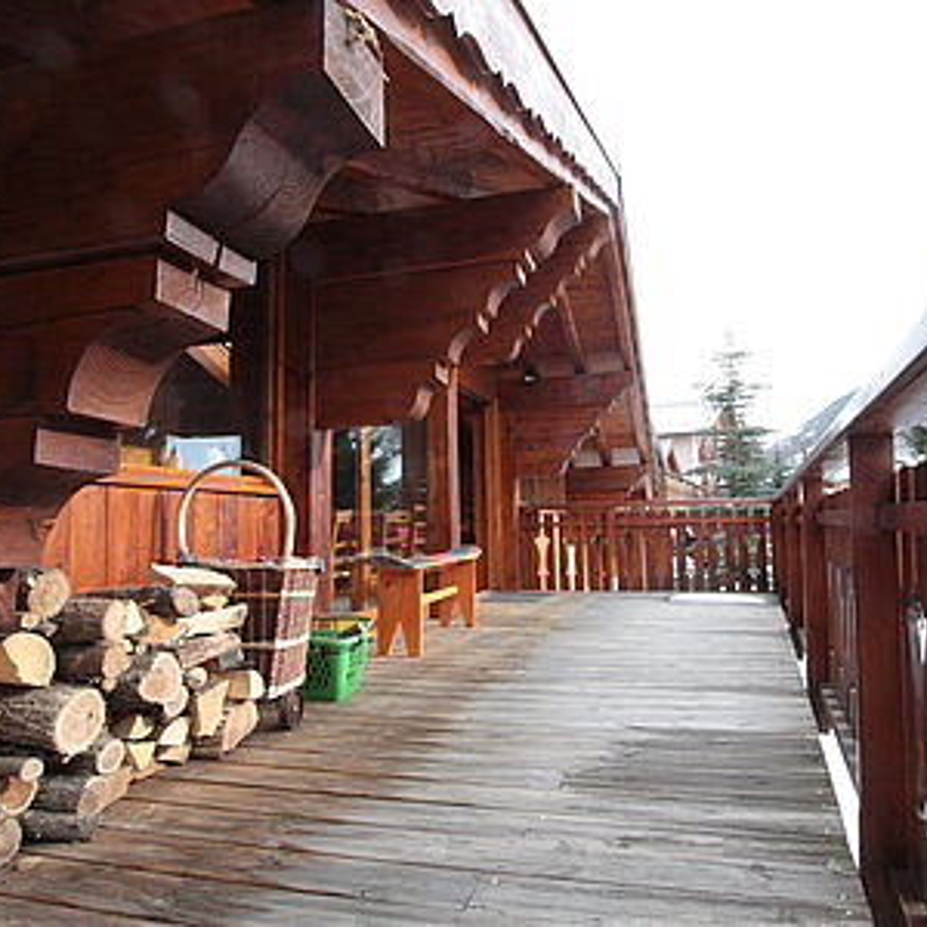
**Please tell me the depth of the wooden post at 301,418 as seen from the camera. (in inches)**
~170.3 in

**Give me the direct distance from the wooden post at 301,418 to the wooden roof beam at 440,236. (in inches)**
~47.6 in

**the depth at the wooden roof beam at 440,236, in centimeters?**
~424.5 cm

